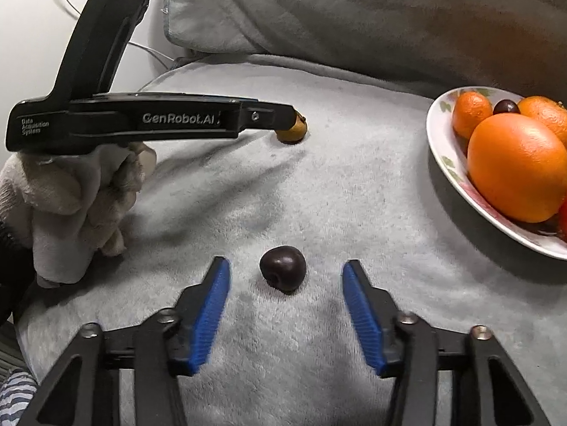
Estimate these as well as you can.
Q1. Let's figure out how wide the dark cherry located at <282, 266> is. Use inches.
A1. ~1 inch

Q2. Can you measure the dark cherry located at <282, 266> to the flowered plate located at <449, 156>? Use inches.
A2. ~5 inches

